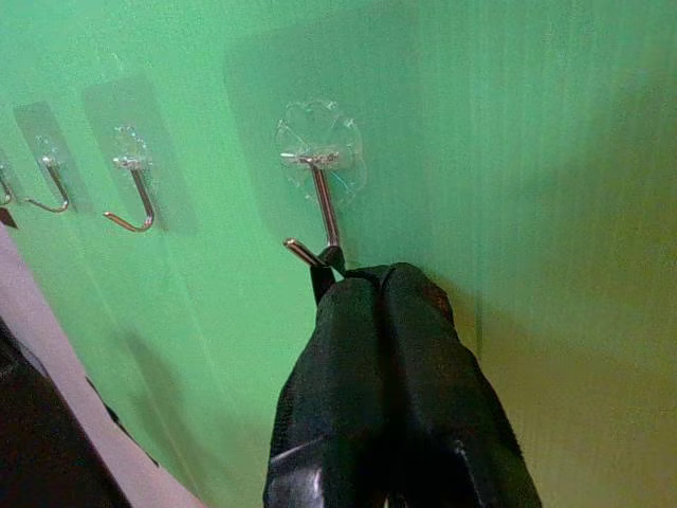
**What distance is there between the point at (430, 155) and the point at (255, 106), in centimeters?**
A string stretched from the point at (430, 155) to the point at (255, 106) would measure 4.9 centimeters.

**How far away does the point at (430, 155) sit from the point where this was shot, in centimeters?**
The z-distance from the camera to the point at (430, 155) is 8.4 centimeters.

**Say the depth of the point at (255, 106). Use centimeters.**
The distance from the camera to the point at (255, 106) is 10.8 centimeters.

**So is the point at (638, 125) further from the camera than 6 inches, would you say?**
No.

